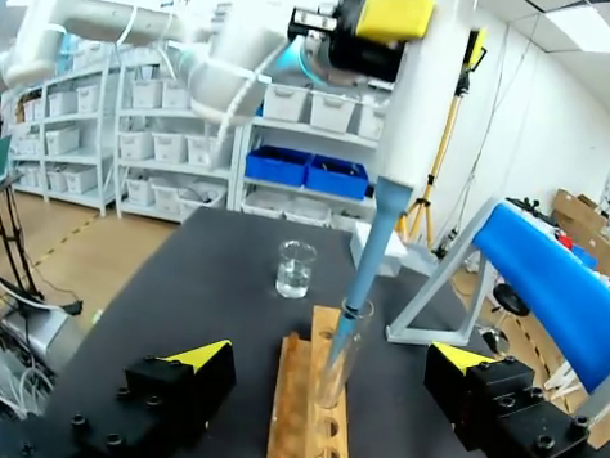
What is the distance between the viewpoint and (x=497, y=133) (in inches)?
80.46

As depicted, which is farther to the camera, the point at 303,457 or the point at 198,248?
the point at 198,248

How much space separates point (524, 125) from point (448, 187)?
1.16 m

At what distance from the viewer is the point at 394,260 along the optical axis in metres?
0.57

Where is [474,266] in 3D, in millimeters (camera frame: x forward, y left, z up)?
(2416, -1755, -373)

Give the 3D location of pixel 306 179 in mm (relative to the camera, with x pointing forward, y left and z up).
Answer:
(1807, -10, 333)

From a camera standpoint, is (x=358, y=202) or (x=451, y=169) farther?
(x=451, y=169)

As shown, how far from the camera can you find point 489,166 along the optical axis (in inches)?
86.23

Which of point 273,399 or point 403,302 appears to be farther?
point 403,302

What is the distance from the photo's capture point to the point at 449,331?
1.452 feet

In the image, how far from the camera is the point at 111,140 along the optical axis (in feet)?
7.13

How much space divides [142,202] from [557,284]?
2579 millimetres

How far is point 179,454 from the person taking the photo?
19.0cm

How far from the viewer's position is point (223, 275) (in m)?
0.50

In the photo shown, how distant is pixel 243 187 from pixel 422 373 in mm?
1829

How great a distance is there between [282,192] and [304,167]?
1.837 ft

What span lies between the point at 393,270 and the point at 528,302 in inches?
15.54

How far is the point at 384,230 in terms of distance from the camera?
0.13 m

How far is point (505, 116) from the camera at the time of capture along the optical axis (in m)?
1.96

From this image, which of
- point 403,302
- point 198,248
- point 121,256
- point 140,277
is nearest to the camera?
point 140,277

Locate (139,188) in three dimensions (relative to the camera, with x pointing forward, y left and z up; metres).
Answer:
(2.020, 1.433, 0.371)

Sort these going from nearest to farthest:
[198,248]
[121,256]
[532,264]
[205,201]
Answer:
[532,264], [198,248], [121,256], [205,201]

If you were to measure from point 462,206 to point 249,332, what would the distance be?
8.525 feet
